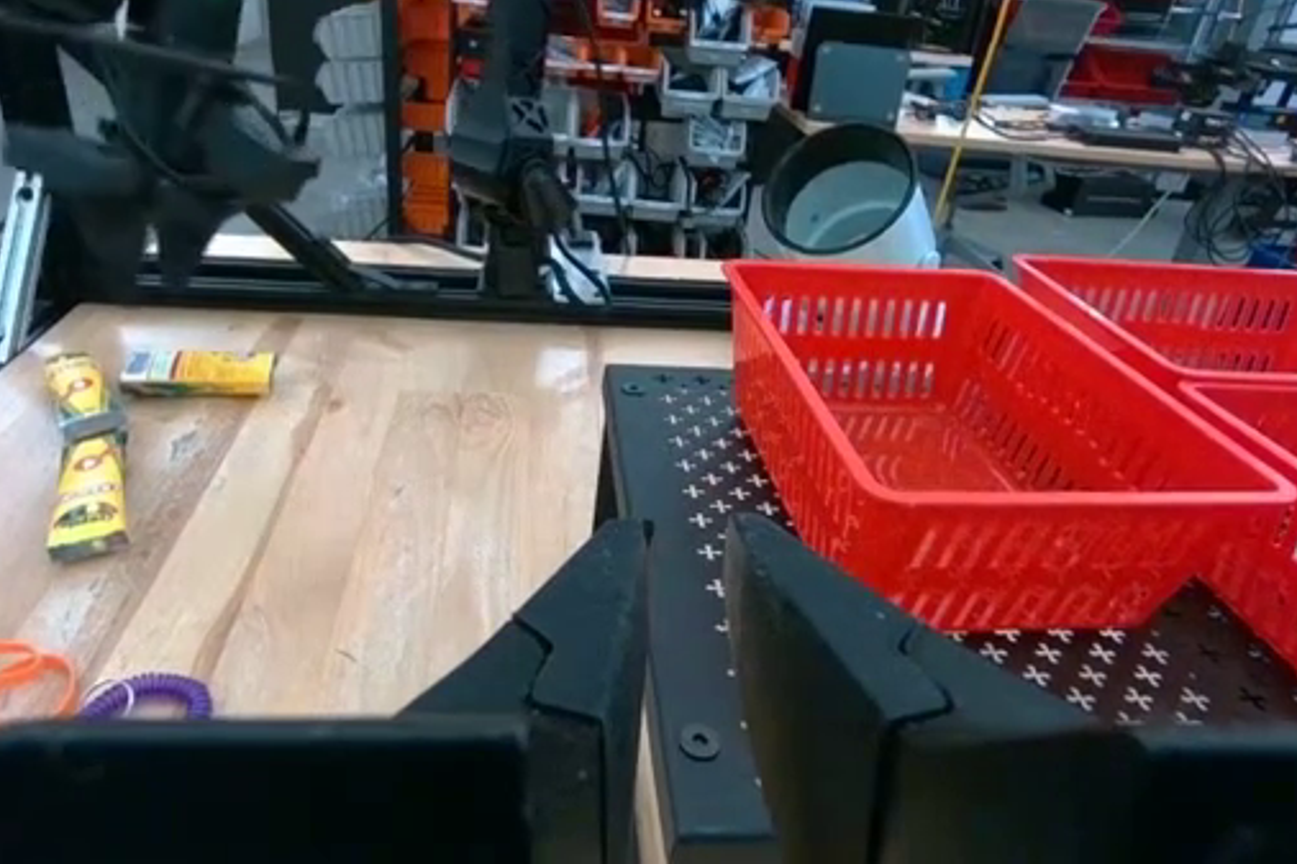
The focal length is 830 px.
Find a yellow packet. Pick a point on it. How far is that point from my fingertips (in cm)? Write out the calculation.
Where the fingertips would meet: pixel (680, 548), depth: about 10.9 cm
Yellow packet: pixel (162, 373), depth: about 57.0 cm
Ahead = object depth - fingertip depth = 57.0 - 10.9 = 46.1 cm
Right of the fingertips: about -31.1 cm
Down from the fingertips: about -4.2 cm
Total distance = sqrt(ahead^2 + right^2 + down^2) = sqrt(46.1^2 + (-31.1)^2 + (-4.2)^2) = 55.8 cm
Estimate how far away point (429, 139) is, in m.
2.758
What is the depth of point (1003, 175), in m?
3.738
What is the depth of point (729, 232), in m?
2.436
